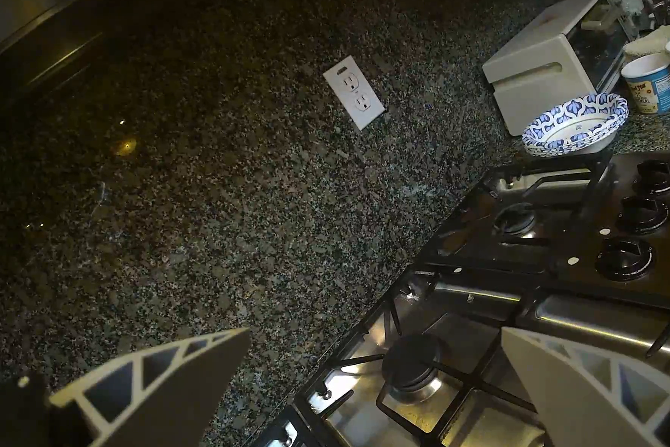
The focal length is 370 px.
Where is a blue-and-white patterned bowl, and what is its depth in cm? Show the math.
Pixel: (568, 124)
Endpoints: (523, 145), (627, 104)
Apparent size = sqrt((627 - 523)**2 + (145 - 104)**2) = 112 px
True size ~ 18.3 cm
Distance = focal length * true size / apparent size = 370 * 18.3 / 112 = 60.5 cm
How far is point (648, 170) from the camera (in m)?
0.454
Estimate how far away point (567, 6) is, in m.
0.803
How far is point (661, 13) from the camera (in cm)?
71.0
